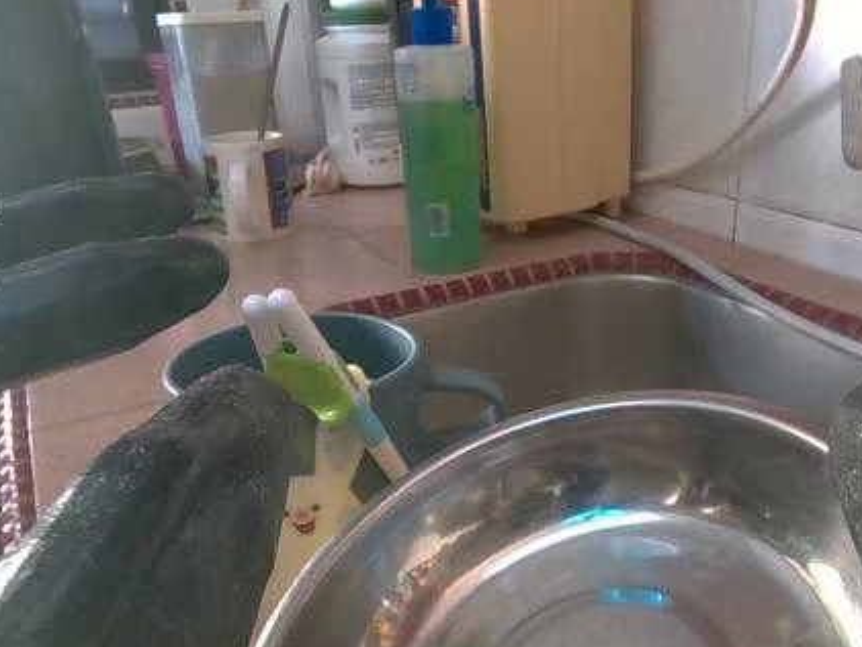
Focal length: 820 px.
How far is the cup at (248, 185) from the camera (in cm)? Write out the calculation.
Real span ~ 7.3 cm
Opposite edges: (209, 189), (289, 181)
Span in the image = sqrt((289 - 209)**2 + (189 - 181)**2) = 80 px
Depth = focal length * real span / span in the image = 820 * 7.3 / 80 = 74.8 cm
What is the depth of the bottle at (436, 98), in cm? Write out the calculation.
Real span ~ 20.4 cm
Opposite edges: (429, 1), (451, 270)
Span in the image = sqrt((451 - 429)**2 + (270 - 1)**2) = 270 px
Depth = focal length * real span / span in the image = 820 * 20.4 / 270 = 62.0 cm
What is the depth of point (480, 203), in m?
0.674
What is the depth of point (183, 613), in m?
0.065
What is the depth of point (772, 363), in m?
0.593
